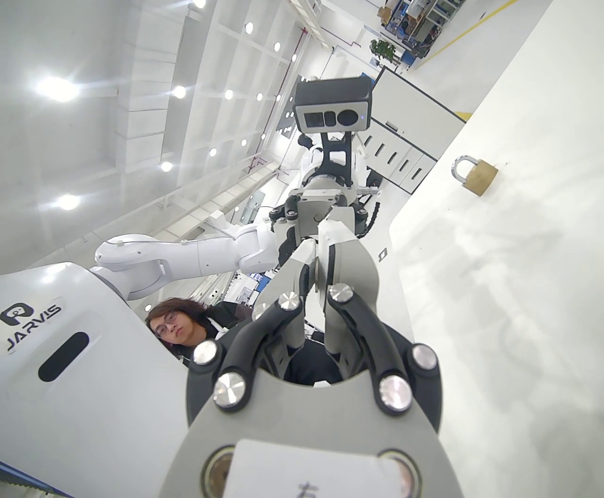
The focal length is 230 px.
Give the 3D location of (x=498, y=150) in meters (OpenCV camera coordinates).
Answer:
(0.296, -0.139, 0.340)

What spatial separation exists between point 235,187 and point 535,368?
6257mm

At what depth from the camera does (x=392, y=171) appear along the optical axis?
7.820 feet

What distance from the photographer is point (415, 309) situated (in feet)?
1.157

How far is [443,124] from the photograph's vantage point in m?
2.020

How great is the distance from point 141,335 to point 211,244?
0.207m

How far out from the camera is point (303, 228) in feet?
0.727

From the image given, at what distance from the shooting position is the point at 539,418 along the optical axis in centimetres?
14.8

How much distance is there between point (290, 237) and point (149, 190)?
15.909ft

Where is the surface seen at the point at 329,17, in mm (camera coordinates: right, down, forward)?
(494, -5265, 5051)

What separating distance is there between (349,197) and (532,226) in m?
0.199

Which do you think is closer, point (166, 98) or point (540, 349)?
point (540, 349)

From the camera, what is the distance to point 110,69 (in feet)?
8.061

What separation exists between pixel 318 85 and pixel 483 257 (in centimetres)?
27.4

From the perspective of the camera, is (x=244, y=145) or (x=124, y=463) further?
(x=244, y=145)

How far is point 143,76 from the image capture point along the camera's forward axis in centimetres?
283.1

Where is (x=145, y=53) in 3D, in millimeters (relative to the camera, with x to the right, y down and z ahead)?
(-2138, -2427, 2682)

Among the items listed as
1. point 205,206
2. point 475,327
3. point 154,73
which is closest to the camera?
point 475,327

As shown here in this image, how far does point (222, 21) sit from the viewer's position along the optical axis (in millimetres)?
3363

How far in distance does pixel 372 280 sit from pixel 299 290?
3.1 cm

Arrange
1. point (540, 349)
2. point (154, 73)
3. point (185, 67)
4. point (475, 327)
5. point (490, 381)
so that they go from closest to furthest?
1. point (540, 349)
2. point (490, 381)
3. point (475, 327)
4. point (154, 73)
5. point (185, 67)

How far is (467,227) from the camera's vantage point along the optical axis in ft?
1.075

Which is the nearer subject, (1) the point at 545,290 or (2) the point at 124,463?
(1) the point at 545,290
